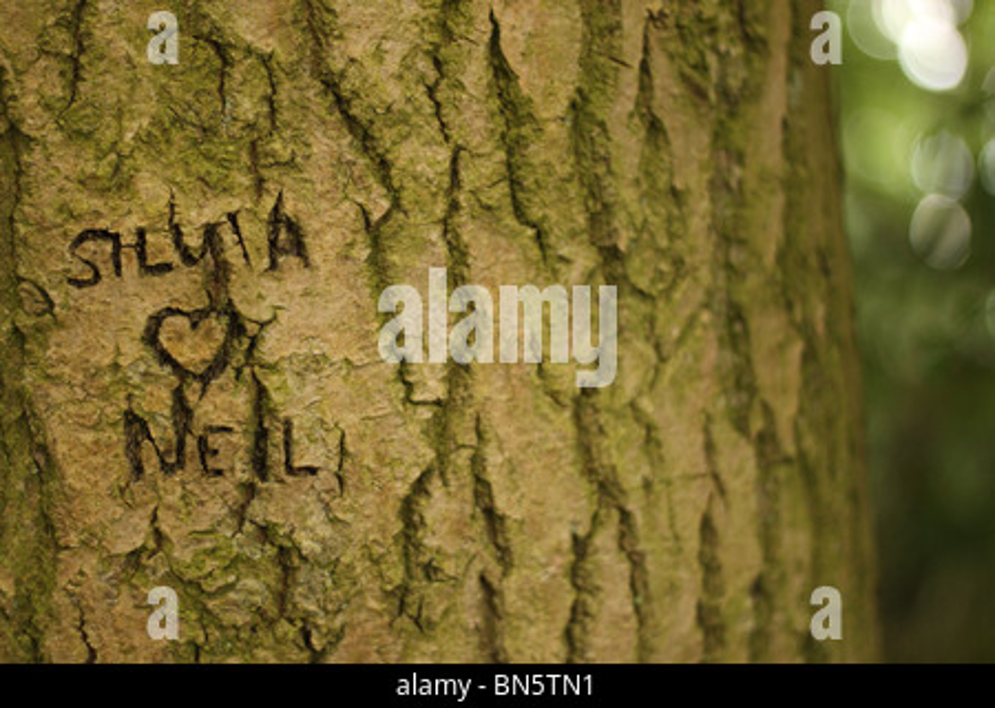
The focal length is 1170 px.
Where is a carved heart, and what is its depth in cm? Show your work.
Pixel: (191, 341)
Endpoints: (149, 326), (226, 355)
Span in the image = sqrt((226 - 149)^2 + (355 - 326)^2) = 82 px
Real span: about 4.8 cm
Depth = focal length * real span / span in the image = 1170 * 4.8 / 82 = 68.5 cm
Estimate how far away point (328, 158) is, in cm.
68.0
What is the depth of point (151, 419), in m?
0.683
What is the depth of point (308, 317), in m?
0.685
